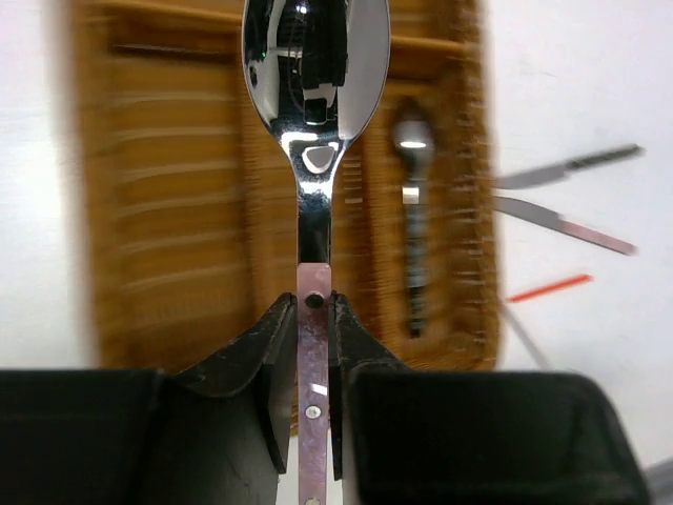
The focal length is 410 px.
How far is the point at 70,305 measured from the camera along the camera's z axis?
27.6 cm

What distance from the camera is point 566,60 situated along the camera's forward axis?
442mm

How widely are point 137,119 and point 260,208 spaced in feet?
0.339

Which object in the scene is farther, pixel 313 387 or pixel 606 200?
pixel 606 200

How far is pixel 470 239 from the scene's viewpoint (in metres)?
0.339

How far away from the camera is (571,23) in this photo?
1.458ft

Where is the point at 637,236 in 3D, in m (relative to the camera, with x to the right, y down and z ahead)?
(0.368, -0.024, 0.486)

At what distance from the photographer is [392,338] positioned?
35.1 centimetres

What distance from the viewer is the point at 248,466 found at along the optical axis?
0.217ft

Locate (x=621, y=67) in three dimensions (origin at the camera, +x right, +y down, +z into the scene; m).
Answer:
(0.341, -0.219, 0.474)

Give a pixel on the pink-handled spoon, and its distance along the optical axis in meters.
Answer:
(312, 85), 0.128 meters

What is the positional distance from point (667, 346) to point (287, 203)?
1.677 ft

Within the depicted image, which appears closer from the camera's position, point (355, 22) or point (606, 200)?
point (355, 22)

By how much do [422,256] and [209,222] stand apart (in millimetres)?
179

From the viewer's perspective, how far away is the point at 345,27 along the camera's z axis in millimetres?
124

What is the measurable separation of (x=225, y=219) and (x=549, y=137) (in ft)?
1.148

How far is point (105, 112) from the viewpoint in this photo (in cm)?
26.2

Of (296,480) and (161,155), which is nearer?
(161,155)
